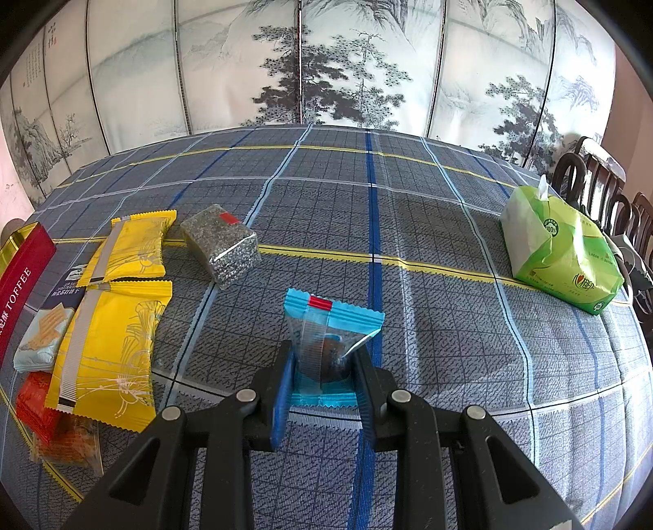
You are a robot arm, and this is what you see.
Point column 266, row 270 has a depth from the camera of 0.17 meters.
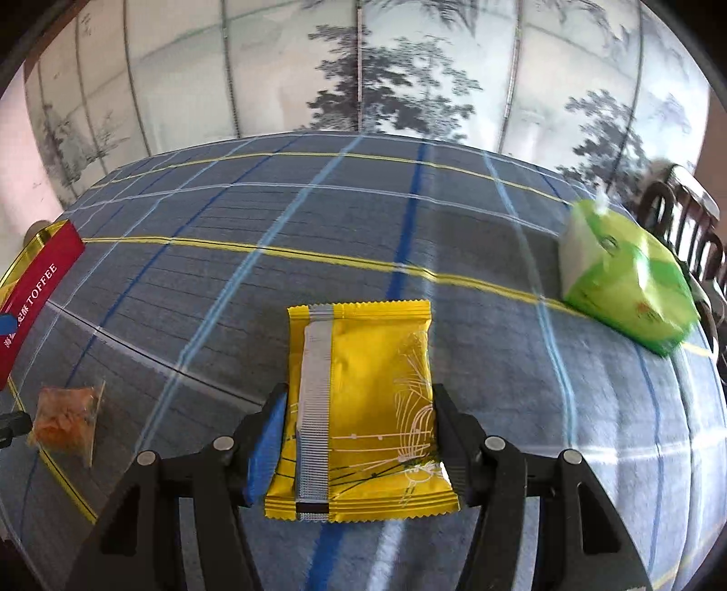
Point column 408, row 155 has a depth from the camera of 0.33 meters.
